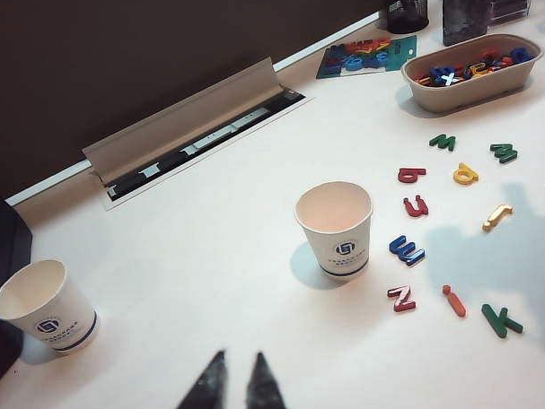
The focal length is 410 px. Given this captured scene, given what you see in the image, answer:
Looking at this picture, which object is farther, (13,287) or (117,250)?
(117,250)

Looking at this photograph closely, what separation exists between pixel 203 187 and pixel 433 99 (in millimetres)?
351

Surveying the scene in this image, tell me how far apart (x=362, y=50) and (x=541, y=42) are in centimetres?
29.6

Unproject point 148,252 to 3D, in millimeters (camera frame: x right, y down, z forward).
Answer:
(-160, 62, 529)

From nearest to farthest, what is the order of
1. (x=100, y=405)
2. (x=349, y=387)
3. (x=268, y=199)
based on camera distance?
(x=349, y=387) < (x=100, y=405) < (x=268, y=199)

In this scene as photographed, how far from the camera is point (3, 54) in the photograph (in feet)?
1.88

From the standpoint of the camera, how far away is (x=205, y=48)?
718mm

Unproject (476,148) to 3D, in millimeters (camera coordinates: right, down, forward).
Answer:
(260, -72, 518)

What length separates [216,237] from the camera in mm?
517

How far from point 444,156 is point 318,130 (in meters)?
0.20

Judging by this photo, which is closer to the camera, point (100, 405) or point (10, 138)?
point (100, 405)

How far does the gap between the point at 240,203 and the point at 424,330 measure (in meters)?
0.29

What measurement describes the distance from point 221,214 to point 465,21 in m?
0.52

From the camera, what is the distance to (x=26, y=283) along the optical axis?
1.397 feet

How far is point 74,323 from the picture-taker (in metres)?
0.42

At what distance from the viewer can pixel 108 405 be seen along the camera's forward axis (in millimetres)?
385

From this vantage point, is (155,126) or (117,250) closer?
(117,250)

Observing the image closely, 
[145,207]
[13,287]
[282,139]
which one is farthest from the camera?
[282,139]

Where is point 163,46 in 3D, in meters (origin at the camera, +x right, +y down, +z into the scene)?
(-0.179, -0.262, 0.680)

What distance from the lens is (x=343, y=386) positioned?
344mm

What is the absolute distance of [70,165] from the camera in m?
0.70

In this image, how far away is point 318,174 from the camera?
0.56m

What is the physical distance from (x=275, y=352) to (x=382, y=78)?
1.707 feet
